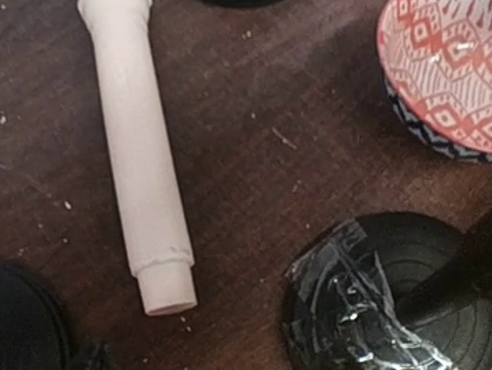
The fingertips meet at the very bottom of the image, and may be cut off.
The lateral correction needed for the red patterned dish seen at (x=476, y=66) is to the right.
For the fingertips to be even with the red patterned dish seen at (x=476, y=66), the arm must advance 18.6 centimetres.
